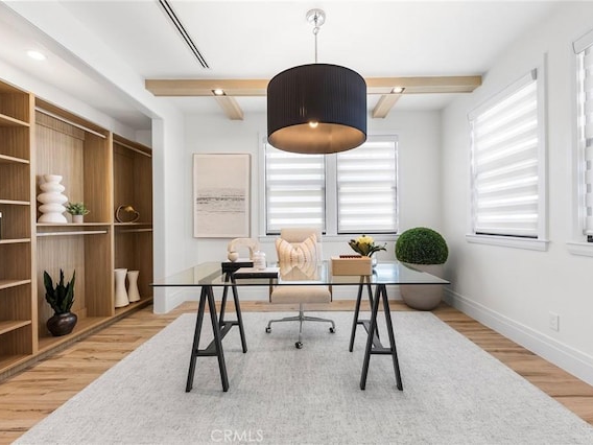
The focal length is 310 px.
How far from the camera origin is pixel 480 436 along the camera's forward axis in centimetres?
154

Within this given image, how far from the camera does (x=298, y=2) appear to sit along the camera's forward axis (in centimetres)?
222

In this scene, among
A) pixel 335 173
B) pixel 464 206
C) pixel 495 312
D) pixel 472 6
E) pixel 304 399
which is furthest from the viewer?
pixel 335 173

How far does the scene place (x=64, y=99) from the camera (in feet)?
10.8

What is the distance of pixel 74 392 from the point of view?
2084 mm

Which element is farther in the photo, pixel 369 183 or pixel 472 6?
pixel 369 183

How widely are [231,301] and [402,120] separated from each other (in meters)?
3.51

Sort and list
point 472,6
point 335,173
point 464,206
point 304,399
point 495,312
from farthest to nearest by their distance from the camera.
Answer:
point 335,173, point 464,206, point 495,312, point 472,6, point 304,399

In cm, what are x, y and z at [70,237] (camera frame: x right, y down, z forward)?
(-241, 16, 339)

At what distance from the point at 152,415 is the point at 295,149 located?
6.22ft

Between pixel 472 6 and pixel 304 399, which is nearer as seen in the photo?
pixel 304 399

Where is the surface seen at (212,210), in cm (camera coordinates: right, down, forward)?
(-119, -17, 443)

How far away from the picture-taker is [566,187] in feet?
7.21

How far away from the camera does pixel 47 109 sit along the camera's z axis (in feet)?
9.39

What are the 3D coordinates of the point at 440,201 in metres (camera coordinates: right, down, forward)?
(2.05, -0.31, 4.34)

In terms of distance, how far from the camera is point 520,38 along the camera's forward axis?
8.65ft

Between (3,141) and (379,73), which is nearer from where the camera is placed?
(3,141)

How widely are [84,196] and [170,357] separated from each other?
2.20m

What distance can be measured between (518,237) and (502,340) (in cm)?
95

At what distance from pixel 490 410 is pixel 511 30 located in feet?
9.48

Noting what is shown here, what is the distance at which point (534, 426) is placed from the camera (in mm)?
1597

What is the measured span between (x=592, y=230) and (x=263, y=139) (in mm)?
3674

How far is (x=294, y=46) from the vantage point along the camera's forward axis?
276 cm
